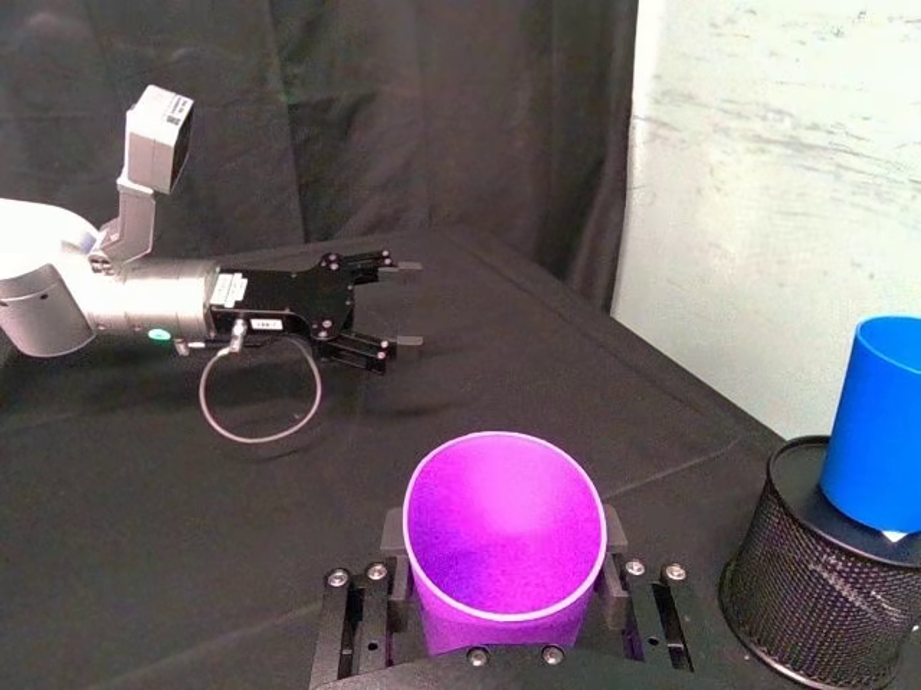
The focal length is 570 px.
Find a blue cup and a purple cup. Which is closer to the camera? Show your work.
Blue cup: at (871, 473), depth ≈ 23.8 cm
Purple cup: at (504, 513), depth ≈ 17.0 cm
Depths: 17.0 < 23.8
Closer: purple cup
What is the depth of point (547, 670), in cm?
11.0
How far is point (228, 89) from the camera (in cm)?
69.3
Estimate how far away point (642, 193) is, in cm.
93.6
